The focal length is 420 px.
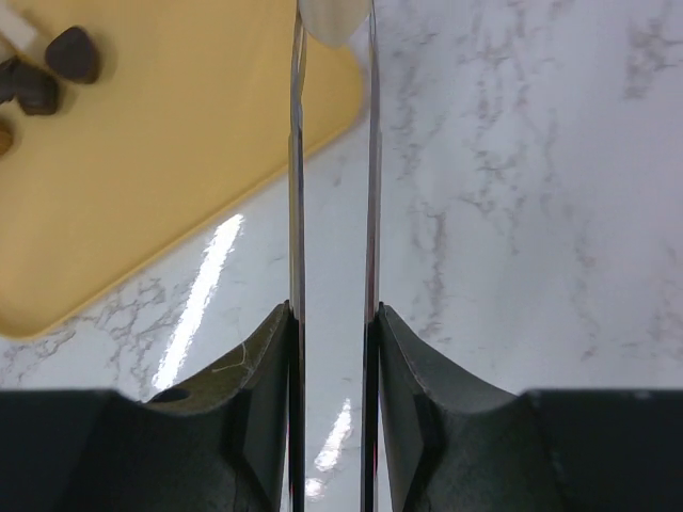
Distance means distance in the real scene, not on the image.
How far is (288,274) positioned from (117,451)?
0.826 ft

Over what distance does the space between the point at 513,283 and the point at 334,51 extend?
7.60 inches

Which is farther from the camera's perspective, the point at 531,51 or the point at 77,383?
the point at 77,383

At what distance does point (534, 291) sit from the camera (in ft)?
0.911

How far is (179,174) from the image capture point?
0.281 meters

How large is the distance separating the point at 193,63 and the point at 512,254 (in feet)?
0.812

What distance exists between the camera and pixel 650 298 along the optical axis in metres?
0.275

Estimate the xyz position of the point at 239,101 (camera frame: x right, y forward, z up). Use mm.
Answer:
(-66, 276, 103)

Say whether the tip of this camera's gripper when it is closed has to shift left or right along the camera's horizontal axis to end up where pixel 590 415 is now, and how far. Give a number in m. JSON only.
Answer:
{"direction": "right", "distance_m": 0.022}

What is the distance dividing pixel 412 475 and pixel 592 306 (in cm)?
26.5

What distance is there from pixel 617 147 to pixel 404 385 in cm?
27.2

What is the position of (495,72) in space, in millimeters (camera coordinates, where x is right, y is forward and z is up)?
(102, 270, 121)

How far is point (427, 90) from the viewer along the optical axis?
27.3 centimetres

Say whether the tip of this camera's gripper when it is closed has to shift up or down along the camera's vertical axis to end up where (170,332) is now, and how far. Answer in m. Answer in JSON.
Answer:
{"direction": "down", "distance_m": 0.032}

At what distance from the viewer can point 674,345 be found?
0.276 m

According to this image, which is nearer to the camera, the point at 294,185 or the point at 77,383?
the point at 294,185

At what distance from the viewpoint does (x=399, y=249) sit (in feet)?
0.918

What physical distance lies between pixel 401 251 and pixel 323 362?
0.093m

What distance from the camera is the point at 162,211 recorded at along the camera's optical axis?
283mm

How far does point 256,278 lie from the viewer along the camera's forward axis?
28.6 centimetres

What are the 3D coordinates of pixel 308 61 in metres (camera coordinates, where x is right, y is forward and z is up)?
(-0.020, 0.271, 0.128)

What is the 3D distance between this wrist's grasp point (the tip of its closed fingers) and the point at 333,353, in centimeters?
14.5

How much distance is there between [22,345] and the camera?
0.297 meters

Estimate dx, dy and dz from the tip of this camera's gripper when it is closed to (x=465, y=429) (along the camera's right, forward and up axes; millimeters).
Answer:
(16, -104, 2)
